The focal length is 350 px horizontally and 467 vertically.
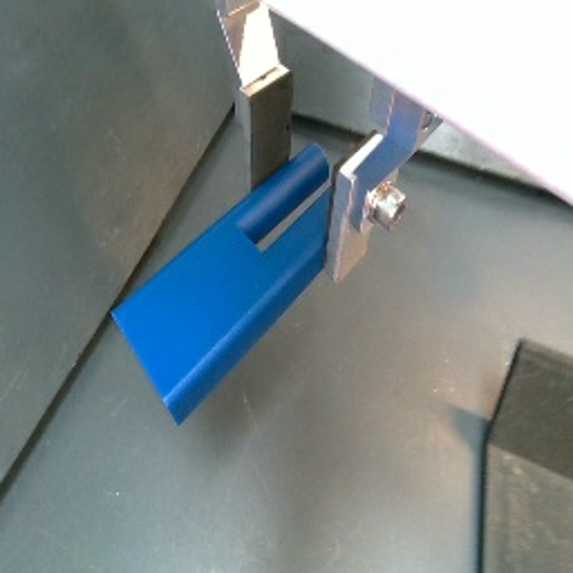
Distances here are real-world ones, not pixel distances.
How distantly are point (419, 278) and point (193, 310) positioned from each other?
15.0cm

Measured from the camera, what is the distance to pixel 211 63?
0.269 metres

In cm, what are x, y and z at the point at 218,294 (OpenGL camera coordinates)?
(-2.3, -0.2, -12.9)

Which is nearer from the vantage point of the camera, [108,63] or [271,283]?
[271,283]

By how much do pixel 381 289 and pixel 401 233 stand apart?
3.9 cm

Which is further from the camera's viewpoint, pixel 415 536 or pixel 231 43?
pixel 415 536

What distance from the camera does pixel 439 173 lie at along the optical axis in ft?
0.850

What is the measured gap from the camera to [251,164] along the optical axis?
15.2 cm

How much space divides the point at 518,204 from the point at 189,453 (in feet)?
0.814

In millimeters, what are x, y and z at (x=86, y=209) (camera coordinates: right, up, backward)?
(-109, 34, -195)

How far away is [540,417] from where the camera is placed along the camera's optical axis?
158 mm

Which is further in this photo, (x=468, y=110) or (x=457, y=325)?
(x=457, y=325)

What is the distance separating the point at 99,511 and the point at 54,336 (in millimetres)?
69

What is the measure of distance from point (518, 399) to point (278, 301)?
11.8 centimetres

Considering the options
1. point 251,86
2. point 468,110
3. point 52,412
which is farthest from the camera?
point 52,412

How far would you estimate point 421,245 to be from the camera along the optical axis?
22.9 centimetres

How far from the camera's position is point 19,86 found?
179 mm

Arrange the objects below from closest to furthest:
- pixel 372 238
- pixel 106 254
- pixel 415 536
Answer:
pixel 415 536 → pixel 106 254 → pixel 372 238

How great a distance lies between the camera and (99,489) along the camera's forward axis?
16.5 cm

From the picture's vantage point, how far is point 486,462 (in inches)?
6.43

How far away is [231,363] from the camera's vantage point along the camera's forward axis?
4.93 inches

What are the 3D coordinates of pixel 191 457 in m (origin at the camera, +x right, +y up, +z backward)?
(-0.043, -0.062, -0.171)

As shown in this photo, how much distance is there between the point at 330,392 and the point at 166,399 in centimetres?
9.9
